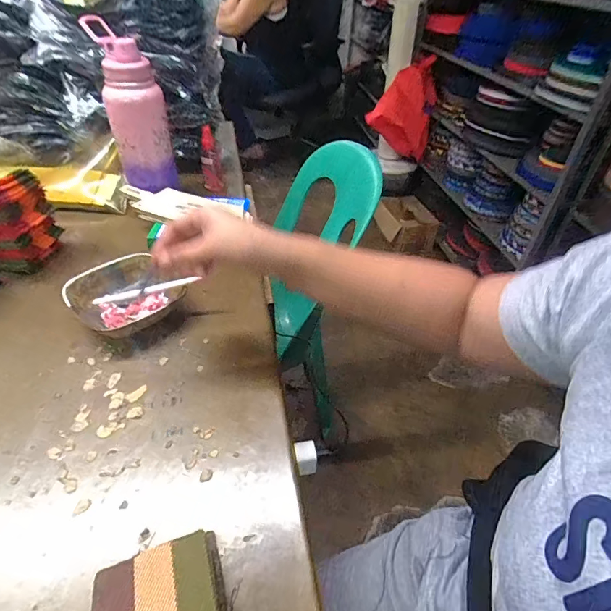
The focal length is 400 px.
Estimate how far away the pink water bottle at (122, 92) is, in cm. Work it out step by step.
Endpoints: (98, 16), (151, 192)
Real span: about 30.5 cm
Span in the image = sqrt((151 - 98)^2 + (192 - 16)^2) = 184 px
Distance from the camera = focal length * real span / span in the image = 400 * 30.5 / 184 = 66.3 cm
